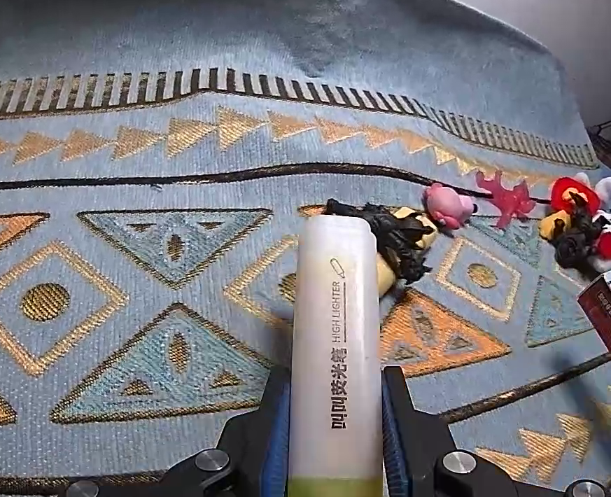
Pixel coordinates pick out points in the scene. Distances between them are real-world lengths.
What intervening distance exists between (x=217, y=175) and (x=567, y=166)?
0.34m

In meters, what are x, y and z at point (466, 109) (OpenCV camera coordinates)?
(0.131, -0.116, 0.324)

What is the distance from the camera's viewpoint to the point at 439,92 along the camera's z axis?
0.31m

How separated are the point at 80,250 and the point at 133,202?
0.03 m

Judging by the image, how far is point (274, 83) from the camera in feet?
0.81

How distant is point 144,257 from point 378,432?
0.11 metres

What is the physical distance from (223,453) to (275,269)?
9.9 centimetres

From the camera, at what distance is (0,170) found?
16.4 cm

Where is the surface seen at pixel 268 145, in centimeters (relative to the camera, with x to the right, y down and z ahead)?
(-1.8, -5.0, 20.5)

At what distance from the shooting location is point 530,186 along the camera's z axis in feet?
0.98

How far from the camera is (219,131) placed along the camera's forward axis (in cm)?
20.6

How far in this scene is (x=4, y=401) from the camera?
0.10 metres

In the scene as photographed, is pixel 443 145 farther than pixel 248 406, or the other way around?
pixel 443 145

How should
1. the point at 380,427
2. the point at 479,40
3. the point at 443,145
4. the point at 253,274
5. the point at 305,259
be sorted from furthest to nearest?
1. the point at 479,40
2. the point at 443,145
3. the point at 253,274
4. the point at 305,259
5. the point at 380,427

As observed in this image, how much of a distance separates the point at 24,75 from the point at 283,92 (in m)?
0.16

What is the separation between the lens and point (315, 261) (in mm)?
125

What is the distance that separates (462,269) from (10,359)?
0.657 ft

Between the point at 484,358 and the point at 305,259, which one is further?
the point at 484,358

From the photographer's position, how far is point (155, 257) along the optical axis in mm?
159

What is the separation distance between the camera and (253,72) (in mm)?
248

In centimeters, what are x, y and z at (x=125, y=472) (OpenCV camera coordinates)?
(-5.3, 6.3, 10.4)

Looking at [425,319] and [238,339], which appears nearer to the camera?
[238,339]

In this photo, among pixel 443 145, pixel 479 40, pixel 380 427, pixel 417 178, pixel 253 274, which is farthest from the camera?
pixel 479 40
